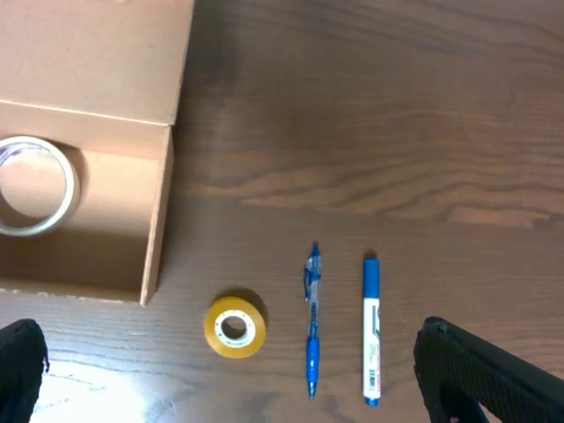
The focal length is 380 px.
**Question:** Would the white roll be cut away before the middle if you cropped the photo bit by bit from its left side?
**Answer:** Yes

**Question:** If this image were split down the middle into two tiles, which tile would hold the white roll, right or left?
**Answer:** Left

